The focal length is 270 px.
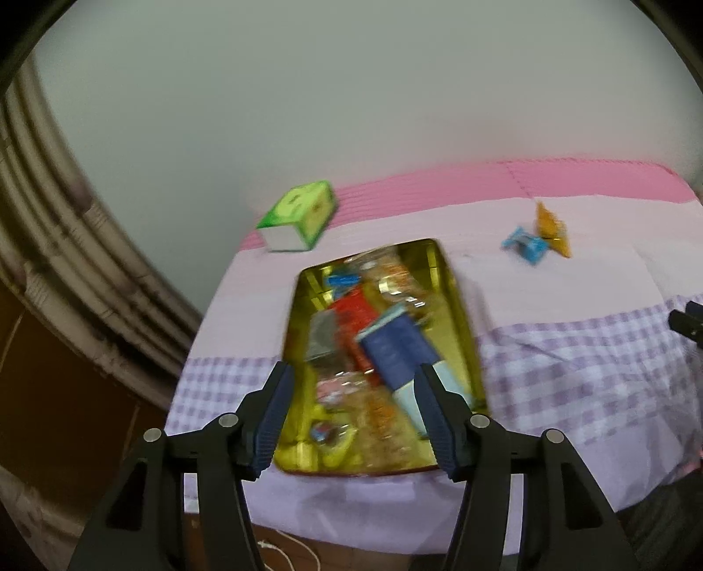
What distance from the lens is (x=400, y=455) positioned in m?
0.189

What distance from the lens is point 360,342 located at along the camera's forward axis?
0.255 meters

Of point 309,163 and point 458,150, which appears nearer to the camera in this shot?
point 458,150

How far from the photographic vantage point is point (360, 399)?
226 mm

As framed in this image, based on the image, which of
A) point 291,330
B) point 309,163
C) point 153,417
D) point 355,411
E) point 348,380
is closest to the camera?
point 355,411

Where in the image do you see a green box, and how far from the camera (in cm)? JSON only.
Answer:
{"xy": [299, 215], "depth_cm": 42.0}

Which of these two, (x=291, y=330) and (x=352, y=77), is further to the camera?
(x=352, y=77)

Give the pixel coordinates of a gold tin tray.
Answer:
(458, 308)

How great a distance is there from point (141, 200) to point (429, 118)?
808mm

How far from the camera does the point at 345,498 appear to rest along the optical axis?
19.5 centimetres

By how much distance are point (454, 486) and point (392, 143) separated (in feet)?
1.827

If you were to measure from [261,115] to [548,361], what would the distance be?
0.618 m

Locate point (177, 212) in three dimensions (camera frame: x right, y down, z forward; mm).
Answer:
(-504, -241, 640)

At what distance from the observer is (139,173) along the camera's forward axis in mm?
528

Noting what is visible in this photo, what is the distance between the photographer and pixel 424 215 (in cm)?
41.4

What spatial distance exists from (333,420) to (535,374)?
7.67 inches

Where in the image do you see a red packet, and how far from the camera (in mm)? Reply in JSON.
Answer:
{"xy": [352, 316], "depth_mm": 301}

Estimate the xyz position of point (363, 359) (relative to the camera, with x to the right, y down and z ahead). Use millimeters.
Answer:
(10, 61, 255)

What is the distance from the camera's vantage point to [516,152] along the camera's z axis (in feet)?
1.428

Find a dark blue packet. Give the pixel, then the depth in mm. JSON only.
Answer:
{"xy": [396, 347], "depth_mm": 242}

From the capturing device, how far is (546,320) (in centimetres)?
23.5
